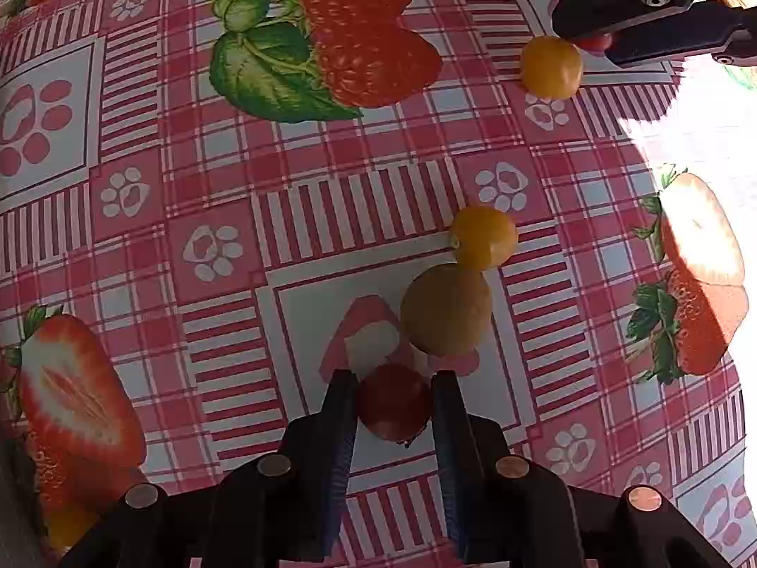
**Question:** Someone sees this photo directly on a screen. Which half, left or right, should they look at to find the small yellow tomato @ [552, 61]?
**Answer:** right

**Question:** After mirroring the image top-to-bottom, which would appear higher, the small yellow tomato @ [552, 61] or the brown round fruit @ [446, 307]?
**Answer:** the brown round fruit

